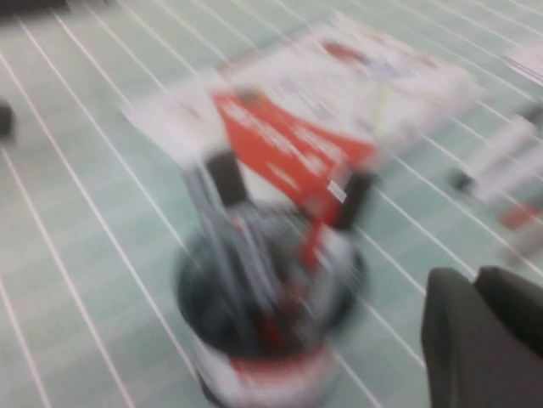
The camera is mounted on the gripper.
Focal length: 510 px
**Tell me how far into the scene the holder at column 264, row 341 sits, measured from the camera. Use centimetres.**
24.0 cm

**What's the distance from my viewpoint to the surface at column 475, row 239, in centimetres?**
38.5 cm

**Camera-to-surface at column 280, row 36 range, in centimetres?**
56.4 cm

